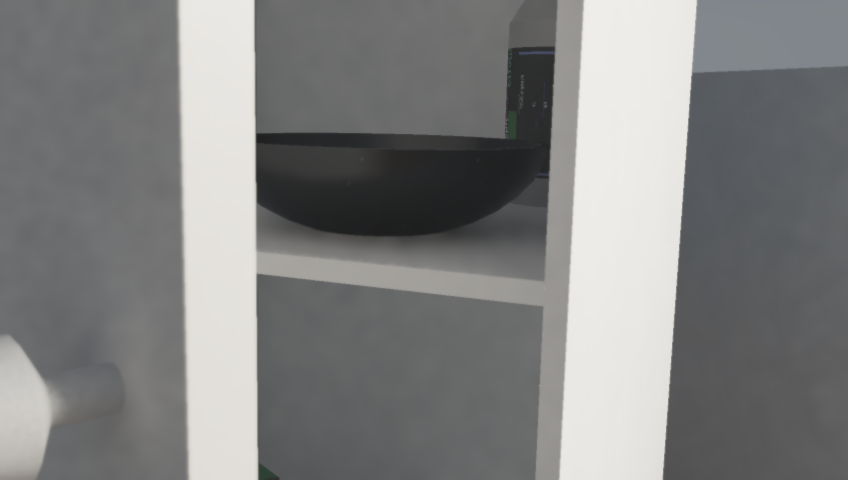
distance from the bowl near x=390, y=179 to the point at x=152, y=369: 15.6 centimetres
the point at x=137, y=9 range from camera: 14.9 centimetres
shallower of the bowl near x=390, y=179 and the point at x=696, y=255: the bowl near x=390, y=179
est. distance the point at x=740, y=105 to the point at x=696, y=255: 24.1 centimetres
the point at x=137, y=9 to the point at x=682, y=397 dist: 133.4 centimetres
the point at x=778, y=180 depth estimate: 114.0 centimetres
